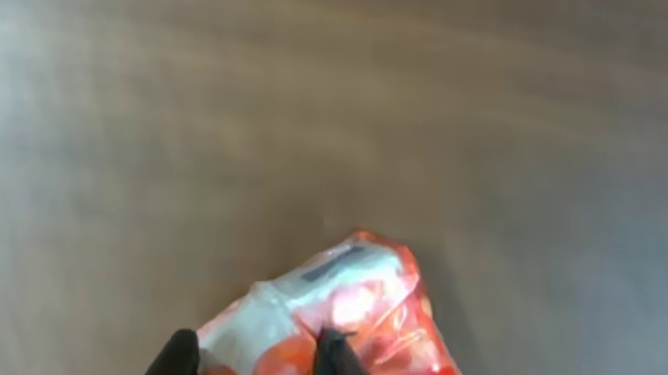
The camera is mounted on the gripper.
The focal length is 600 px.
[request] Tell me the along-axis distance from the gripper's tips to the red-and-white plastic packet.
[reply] 0.5 inches
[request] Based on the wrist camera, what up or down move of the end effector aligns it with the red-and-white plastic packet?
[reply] 0.1 inches up
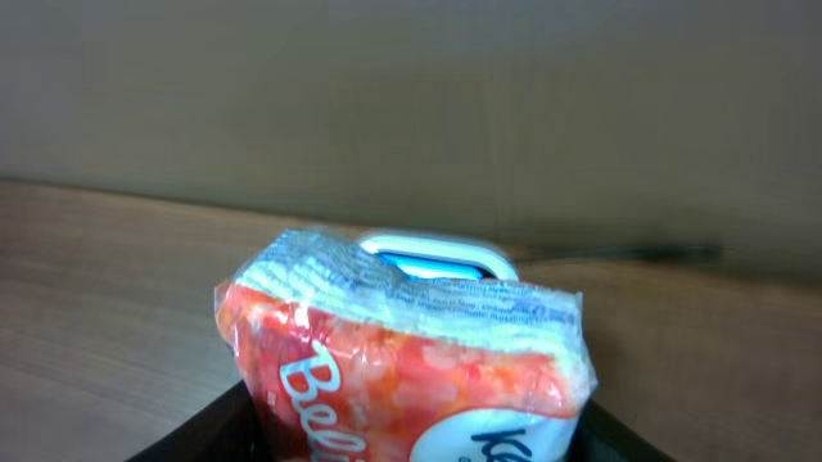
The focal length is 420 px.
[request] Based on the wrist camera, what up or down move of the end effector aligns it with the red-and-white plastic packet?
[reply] 1.0 inches up
